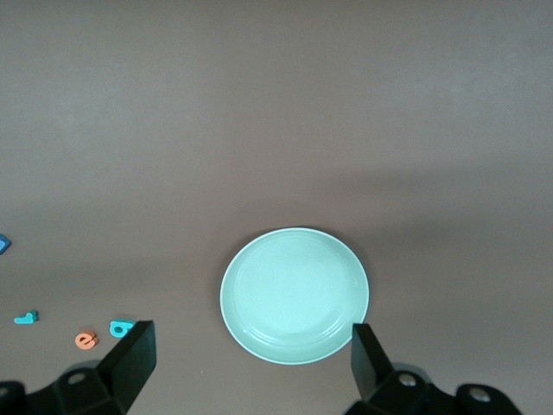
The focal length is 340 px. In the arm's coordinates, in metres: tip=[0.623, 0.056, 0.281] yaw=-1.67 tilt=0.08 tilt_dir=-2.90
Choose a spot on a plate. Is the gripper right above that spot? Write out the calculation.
Plate: pixel (295, 287)
Going straight down, the gripper lands at: (262, 214)
Gap right in the picture ≈ 0.043 m
Gap up in the picture ≈ -0.104 m
Picture right, in the arm's axes = (cos(yaw), sin(yaw)) = (cos(-1.67), sin(-1.67)) = (-0.099, -0.995)
Picture up, in the arm's axes = (-sin(yaw), cos(yaw)) = (0.995, -0.099)
Move = gap right × picture right + gap up × picture up = 0.043 × (-0.099, -0.995) + (-0.104) × (0.995, -0.099) = (-0.108, -0.032) m
Target = tip + move = (0.623, 0.056) + (-0.108, -0.032) = (0.515, 0.024) m
Length of the move = √((-0.108)² + (-0.032)²) = 0.113 m
Lined up (within 0.02 m)? 0.113 ≥ 0.02, so no
